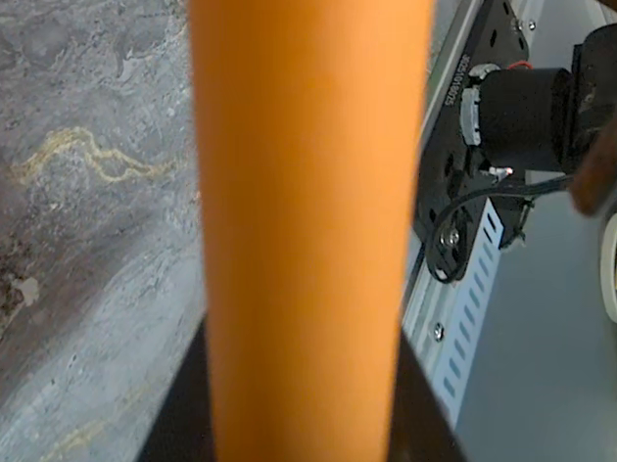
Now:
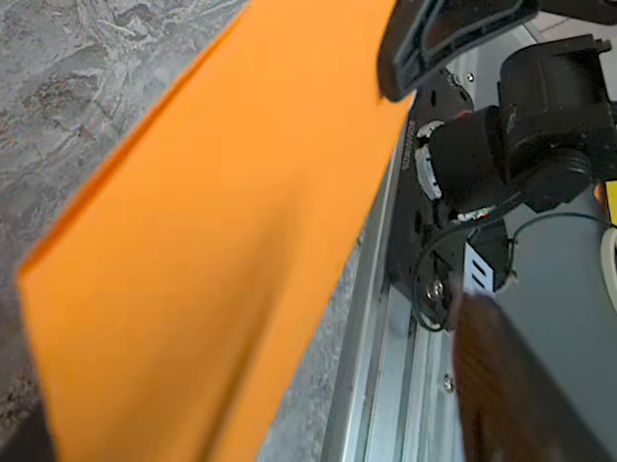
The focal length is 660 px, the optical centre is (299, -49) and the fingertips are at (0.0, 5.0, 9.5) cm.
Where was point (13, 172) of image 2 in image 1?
[43, 2]
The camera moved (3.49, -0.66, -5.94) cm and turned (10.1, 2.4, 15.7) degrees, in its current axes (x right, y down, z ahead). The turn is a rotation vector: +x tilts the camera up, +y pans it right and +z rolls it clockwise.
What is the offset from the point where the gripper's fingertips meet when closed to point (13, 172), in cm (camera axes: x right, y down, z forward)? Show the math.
In image 1: (43, 2)
Lens distortion: small
Corrected for the turn = (43, 2) rotated by (-10.1, -2.4, -15.7) degrees = (41, 199)
Shift in x = 41 - 13 = 28 px
Pixels from centre = 41 - 299 = -258 px
Depth = (focal length * move right - pixels from centre * move ahead) / shift = (660 * 3.49 - (-258) * (-5.94)) / 28 = (2303.4 - 1532.52) / 28 = 770.88 / 28 = 27.5 cm
Right of the camera ~ -11.9 cm
Down from the camera ~ 8.6 cm
From the fingertips = (right, down, depth) - fingertips = (-11.9, 8.6, 27.5) - (0.0, 5.0, 9.5) = (-11.9, 3.6, 18.0) cm
Would the fingertips close on that exact spot? no
